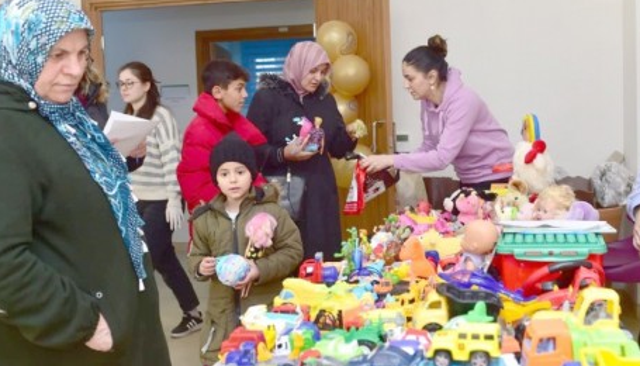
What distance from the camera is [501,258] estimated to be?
2177mm

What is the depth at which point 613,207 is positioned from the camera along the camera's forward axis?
4.39 meters

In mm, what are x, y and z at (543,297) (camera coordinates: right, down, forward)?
(538, 275, 1827)

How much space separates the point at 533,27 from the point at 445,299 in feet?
12.3

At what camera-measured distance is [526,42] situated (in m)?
5.13

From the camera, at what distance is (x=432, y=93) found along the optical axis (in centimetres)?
337

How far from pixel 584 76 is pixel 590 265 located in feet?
11.0

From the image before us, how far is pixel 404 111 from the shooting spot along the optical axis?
213 inches

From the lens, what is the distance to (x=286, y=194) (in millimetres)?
3473

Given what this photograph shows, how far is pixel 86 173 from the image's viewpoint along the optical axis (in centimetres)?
160

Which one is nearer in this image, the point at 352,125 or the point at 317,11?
the point at 352,125

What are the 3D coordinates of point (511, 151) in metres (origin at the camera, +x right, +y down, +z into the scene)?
(0.86, -0.14, 3.44)

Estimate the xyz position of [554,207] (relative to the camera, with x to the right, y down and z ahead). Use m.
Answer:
(0.72, 0.08, 2.35)

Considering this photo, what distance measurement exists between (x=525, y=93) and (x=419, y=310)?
12.1 feet

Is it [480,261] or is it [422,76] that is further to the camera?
[422,76]

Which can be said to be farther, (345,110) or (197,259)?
(345,110)

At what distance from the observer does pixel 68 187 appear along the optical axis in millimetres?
1554

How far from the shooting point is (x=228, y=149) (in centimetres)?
267

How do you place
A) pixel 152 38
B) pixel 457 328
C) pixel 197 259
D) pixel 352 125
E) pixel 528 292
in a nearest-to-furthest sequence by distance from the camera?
pixel 457 328 → pixel 528 292 → pixel 197 259 → pixel 352 125 → pixel 152 38

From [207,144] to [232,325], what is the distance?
3.48 feet

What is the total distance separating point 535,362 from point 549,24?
161 inches

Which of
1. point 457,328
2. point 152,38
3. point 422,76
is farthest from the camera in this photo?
point 152,38

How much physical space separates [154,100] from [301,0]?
3.73m
